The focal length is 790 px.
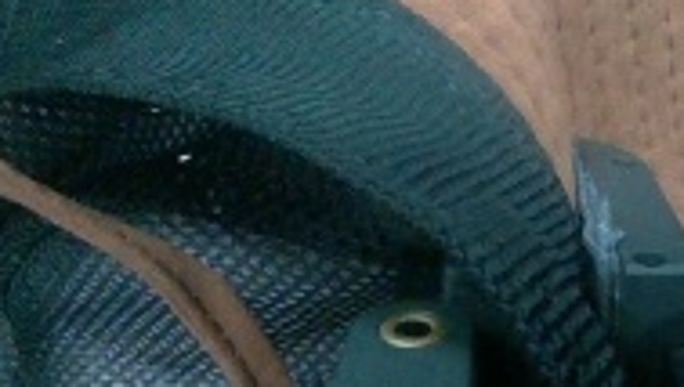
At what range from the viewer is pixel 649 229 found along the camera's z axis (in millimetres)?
82

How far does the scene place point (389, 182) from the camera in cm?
7.6

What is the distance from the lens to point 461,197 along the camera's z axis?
7.6cm

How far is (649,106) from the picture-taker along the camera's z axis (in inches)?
5.51

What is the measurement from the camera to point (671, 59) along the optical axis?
0.140 meters

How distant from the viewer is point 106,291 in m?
0.118

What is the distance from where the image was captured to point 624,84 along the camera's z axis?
5.47 inches

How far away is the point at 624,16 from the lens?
5.45 inches

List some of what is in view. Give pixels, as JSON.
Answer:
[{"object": "black inner band", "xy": [494, 189]}]
